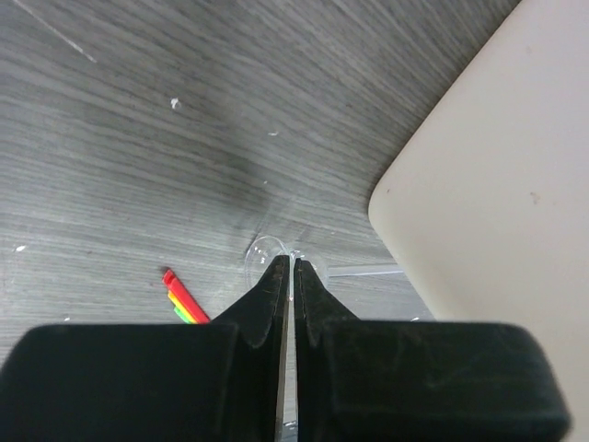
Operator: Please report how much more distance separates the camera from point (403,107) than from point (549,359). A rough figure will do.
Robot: 0.04 meters
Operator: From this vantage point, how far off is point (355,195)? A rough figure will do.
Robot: 0.18 meters
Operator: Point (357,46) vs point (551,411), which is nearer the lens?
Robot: point (551,411)
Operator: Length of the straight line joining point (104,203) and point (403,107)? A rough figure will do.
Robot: 0.12 meters
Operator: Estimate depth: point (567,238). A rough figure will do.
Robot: 0.11 meters
